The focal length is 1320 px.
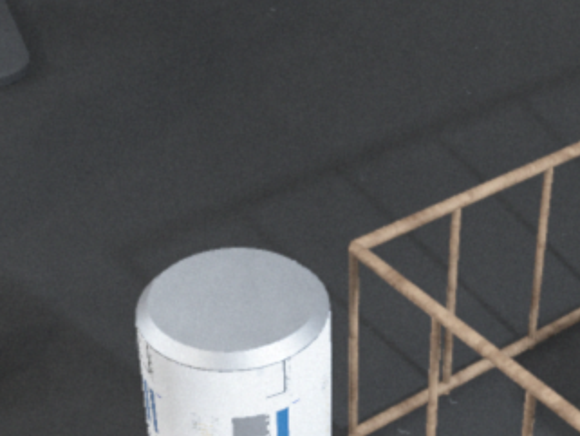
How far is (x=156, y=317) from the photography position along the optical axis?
0.445m

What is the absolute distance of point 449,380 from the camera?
0.586m

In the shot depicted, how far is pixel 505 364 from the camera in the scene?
17.64 inches

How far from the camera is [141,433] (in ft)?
1.887

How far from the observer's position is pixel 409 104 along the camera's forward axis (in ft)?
2.651

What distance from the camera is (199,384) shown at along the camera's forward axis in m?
0.434
